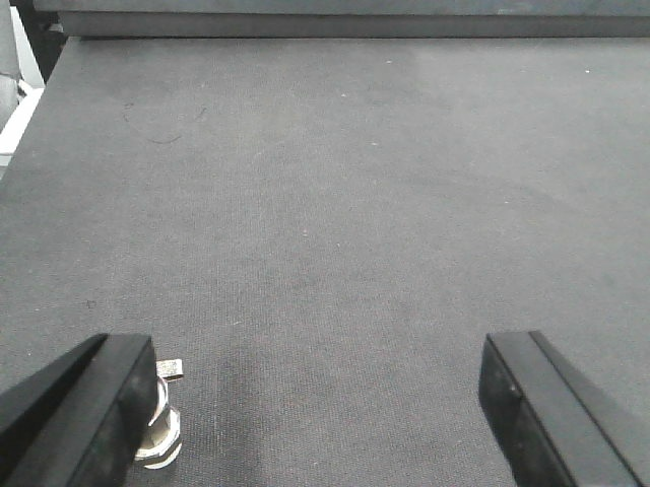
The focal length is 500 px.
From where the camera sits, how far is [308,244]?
0.507 metres

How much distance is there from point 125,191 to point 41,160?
120 millimetres

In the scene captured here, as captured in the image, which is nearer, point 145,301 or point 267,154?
point 145,301

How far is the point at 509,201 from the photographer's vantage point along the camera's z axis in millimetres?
564

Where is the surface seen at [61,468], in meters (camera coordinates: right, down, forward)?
(-0.037, 0.036, 0.074)

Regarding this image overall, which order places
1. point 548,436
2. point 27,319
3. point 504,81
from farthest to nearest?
1. point 504,81
2. point 27,319
3. point 548,436

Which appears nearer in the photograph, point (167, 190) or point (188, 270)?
point (188, 270)

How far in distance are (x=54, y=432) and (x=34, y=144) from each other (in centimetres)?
61.6

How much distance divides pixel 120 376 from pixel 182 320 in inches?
13.88

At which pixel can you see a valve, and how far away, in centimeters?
(158,431), 33.0 centimeters

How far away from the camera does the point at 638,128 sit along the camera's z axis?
2.215 feet

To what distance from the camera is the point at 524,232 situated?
52.9cm

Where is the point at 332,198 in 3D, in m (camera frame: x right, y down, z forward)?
(0.022, -0.026, 0.559)

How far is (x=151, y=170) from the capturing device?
581 mm

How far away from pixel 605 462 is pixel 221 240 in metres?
0.454

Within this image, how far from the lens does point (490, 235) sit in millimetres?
524

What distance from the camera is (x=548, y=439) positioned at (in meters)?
0.079

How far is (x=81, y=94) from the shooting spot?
69.0 cm
